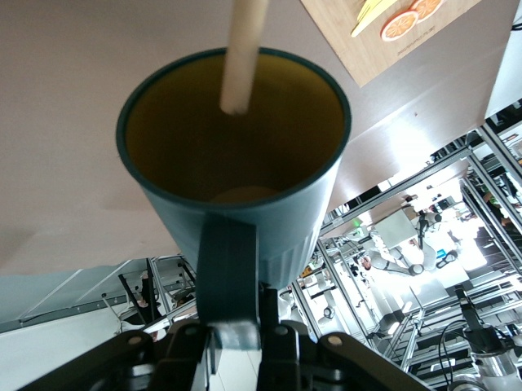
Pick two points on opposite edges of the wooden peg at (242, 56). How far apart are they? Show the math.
True size: about 1.2 cm
Edges: (226, 54), (257, 58)
Size in pixels = sqrt((257 - 226)^2 + (58 - 54)^2) = 31 px
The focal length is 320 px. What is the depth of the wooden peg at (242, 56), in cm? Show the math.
Distance from the camera = focal length * true size / size in pixels = 320 * 1.2 / 31 = 12.4 cm
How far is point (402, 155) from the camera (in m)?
1.313
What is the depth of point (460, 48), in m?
0.692
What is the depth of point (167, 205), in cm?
9.4
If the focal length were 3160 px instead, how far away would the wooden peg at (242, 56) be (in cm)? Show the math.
Distance from the camera = focal length * true size / size in pixels = 3160 * 1.2 / 31 = 122.3 cm
